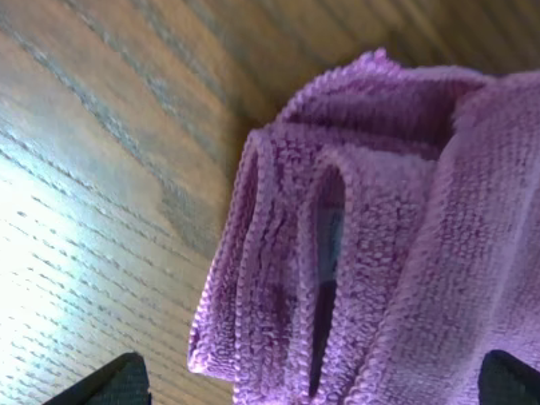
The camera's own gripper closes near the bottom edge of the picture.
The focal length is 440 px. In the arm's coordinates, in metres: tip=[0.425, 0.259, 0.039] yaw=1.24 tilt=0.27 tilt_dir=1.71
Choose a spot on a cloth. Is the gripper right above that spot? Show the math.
Cloth: at (476, 213)
Going straight down, the gripper lands at: (296, 358)
Error right in the image ≈ 0.040 m
Error up in the image ≈ 0.036 m
Image right, in the arm's axes = (cos(yaw), sin(yaw)) = (cos(1.24), sin(1.24)) = (0.325, 0.946)
Image up, in the arm's axes = (-sin(yaw), cos(yaw)) = (-0.946, 0.325)
Move = error right × image right + error up × image up = 0.040 × (0.325, 0.946) + 0.036 × (-0.946, 0.325) = (-0.021, 0.050) m
Target = tip + move = (0.425, 0.259) + (-0.021, 0.050) = (0.404, 0.309) m
Length of the move = √((-0.021)² + 0.050²) = 0.054 m
Lined up (within 0.02 m)? 0.054 ≥ 0.02, so no
